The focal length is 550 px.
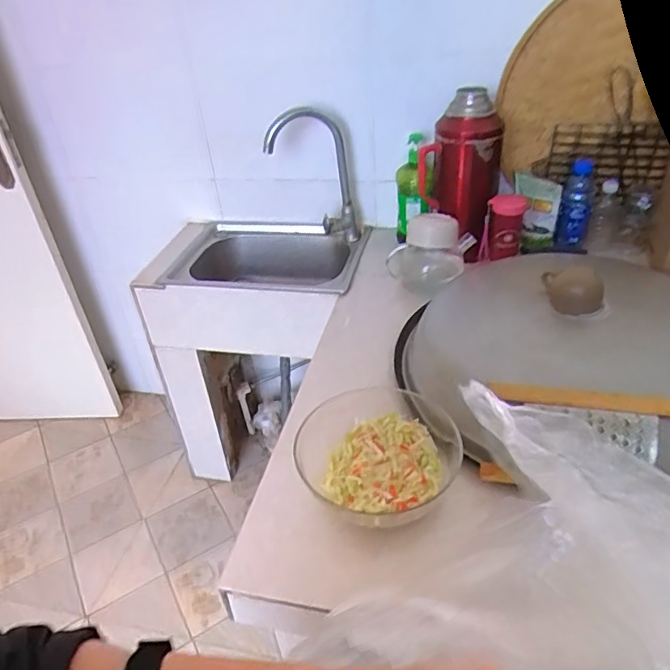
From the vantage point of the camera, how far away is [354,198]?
53.42 inches

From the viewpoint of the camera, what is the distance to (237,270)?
1397 millimetres

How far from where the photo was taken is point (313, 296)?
4.226ft

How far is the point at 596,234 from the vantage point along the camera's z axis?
1.263 m

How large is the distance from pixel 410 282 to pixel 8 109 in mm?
1001

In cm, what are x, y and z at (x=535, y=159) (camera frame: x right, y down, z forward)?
(46.5, -40.7, 128.1)

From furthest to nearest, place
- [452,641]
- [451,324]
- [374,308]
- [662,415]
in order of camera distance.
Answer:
1. [374,308]
2. [451,324]
3. [662,415]
4. [452,641]

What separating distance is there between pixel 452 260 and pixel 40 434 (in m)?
1.484

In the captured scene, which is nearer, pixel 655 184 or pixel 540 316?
pixel 540 316

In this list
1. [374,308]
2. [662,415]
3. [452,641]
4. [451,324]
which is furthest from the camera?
[374,308]

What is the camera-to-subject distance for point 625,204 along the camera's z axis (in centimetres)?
127.0

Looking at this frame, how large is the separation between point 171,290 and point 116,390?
0.858 metres

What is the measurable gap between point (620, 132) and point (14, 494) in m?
1.872

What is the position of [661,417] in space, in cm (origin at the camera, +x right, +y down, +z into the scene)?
(42.4, 10.8, 71.6)

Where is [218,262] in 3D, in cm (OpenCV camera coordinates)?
(-28.9, -17.9, 136.3)

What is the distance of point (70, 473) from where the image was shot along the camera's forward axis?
5.611 feet

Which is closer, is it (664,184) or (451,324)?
(451,324)

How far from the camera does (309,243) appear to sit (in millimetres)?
1402

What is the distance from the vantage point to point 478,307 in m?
0.926

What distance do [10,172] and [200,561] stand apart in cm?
111.5

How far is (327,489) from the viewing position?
765 mm

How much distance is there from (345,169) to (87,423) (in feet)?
4.001
